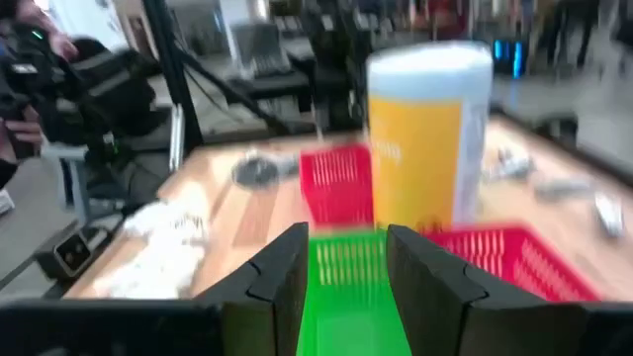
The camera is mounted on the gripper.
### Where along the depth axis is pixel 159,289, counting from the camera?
322 mm.

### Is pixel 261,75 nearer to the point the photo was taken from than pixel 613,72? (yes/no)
Yes.

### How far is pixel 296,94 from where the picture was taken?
834 mm.

